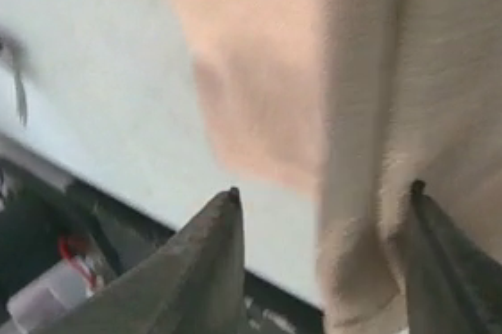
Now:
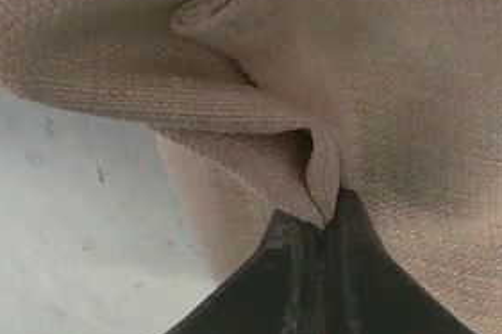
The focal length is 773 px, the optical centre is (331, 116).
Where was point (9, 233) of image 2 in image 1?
out of view
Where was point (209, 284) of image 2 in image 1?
out of view
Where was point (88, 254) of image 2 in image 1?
out of view
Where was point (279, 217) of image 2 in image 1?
on the gripper
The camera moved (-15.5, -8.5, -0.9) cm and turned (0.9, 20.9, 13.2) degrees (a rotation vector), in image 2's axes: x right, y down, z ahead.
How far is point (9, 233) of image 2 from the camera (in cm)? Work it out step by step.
Same point in image 1: out of view, so can't triangulate
Estimated depth: about 25.0 cm
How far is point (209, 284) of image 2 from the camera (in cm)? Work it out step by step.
Same point in image 1: out of view, so can't triangulate
Estimated depth: about 22.8 cm
